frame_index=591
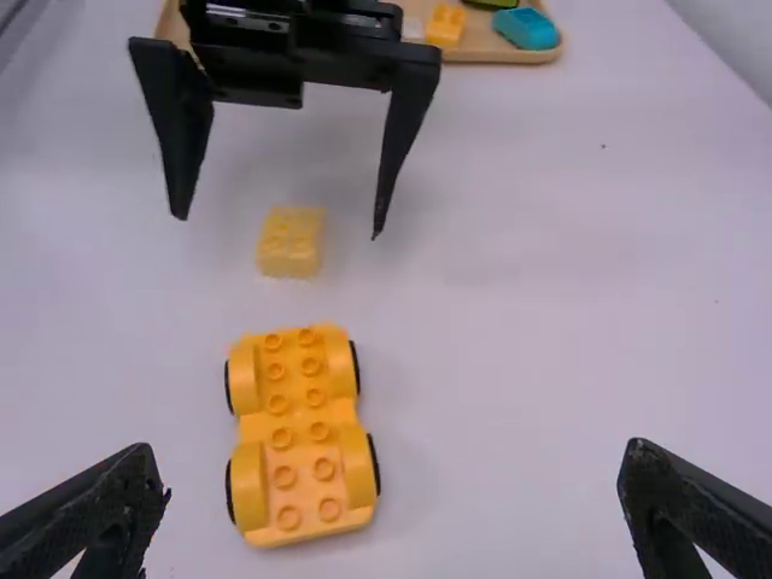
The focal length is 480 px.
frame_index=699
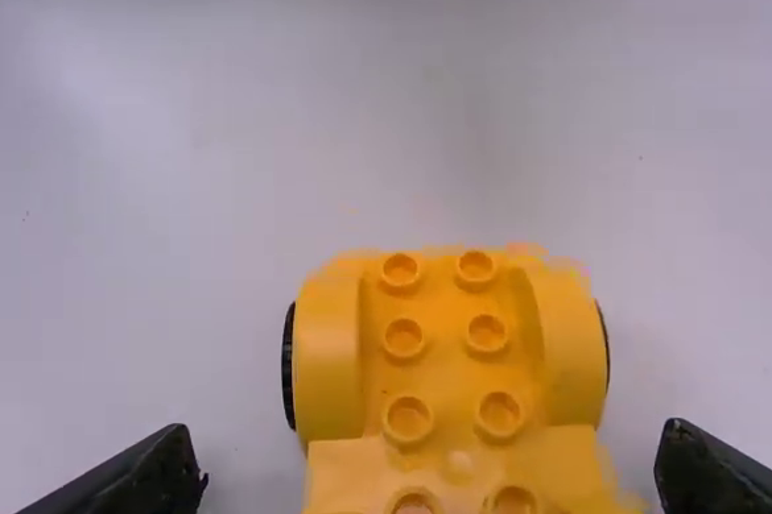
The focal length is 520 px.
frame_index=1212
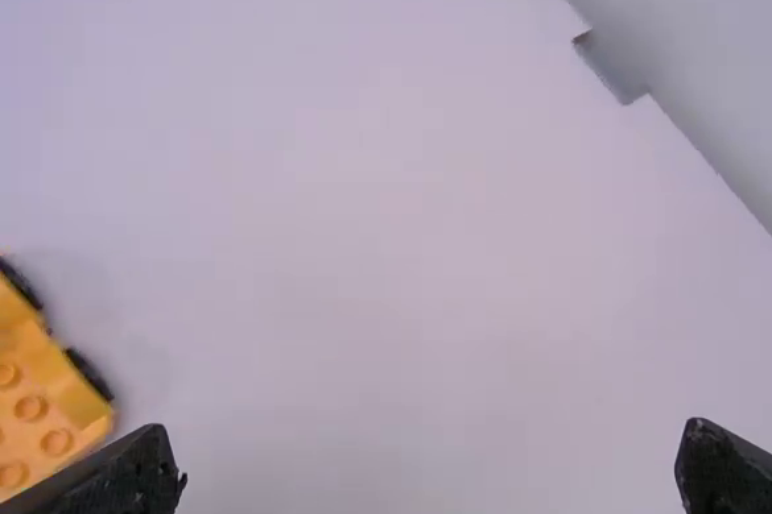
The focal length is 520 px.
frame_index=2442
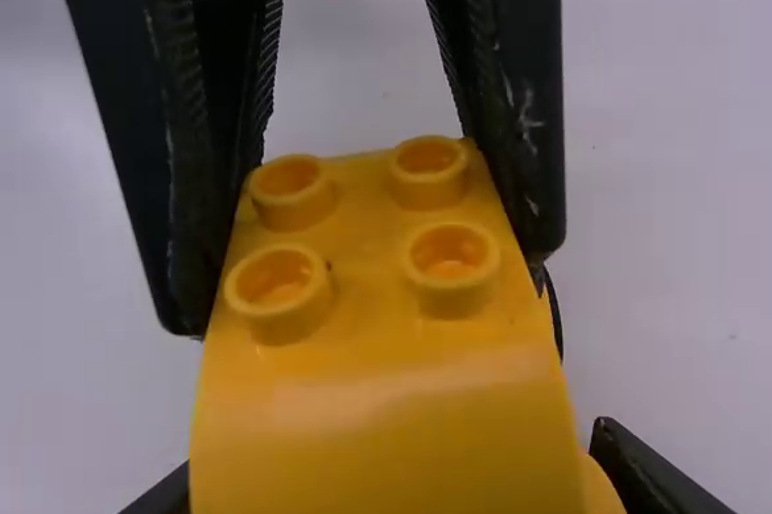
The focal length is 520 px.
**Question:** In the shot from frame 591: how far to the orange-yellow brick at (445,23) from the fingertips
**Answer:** 44.9 centimeters

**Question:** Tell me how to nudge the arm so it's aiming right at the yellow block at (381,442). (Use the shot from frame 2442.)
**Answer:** left 0.4 centimeters; up 3.8 centimeters

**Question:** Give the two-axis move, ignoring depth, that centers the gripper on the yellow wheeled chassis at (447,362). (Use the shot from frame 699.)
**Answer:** right 0.4 centimeters; up 1.2 centimeters

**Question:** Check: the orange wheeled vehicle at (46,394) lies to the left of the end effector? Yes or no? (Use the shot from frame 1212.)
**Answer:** yes

